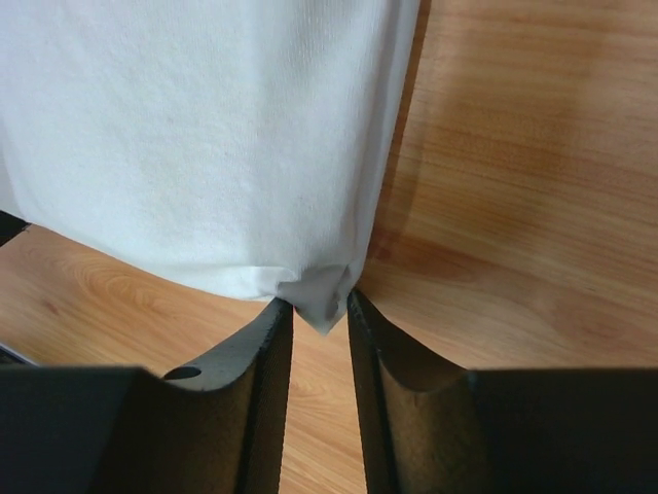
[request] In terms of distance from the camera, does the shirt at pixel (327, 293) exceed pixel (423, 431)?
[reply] Yes
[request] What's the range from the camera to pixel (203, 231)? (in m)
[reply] Roughly 0.130 metres.
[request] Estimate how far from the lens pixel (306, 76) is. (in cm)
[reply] About 9.8 centimetres.
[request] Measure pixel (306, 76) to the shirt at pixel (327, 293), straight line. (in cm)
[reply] Best guess: 6.7 centimetres.
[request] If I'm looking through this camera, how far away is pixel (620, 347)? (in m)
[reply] 0.115 metres or so.
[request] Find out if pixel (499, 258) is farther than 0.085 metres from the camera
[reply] Yes
